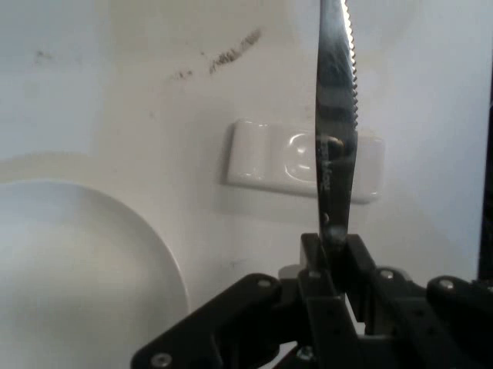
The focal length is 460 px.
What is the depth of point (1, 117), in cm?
31.7
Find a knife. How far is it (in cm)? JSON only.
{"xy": [336, 136], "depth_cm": 16.1}
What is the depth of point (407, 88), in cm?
33.5
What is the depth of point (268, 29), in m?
0.332
